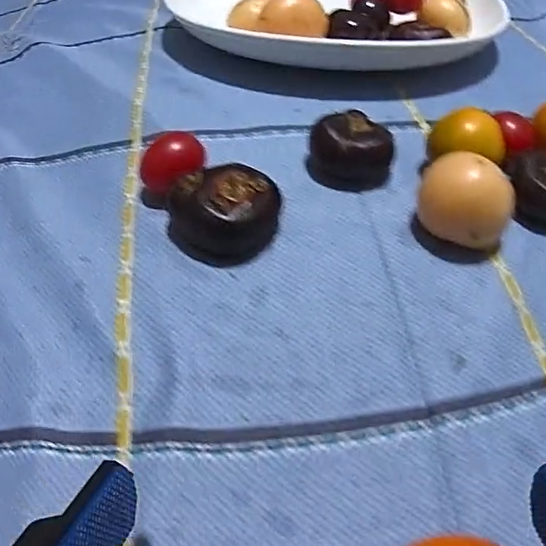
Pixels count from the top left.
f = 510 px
If the robot turned its wrist camera as little as possible so that the pale fruit at pixel <464, 197> just slipped out of view, would it turn right or left?
Left.
Turning the photo upside down by spinning it 180 degrees, on which side would the pale fruit at pixel <464, 197> appear, right or left?
Left.
Suppose another picture is butted against this photo's right edge. Is the red tomato at pixel <171, 161> nearer that shared border than the opposite edge?
No.
Of the two sideways gaps around the red tomato at pixel <171, 161>, is the gap to the left border the smaller one?
Yes.
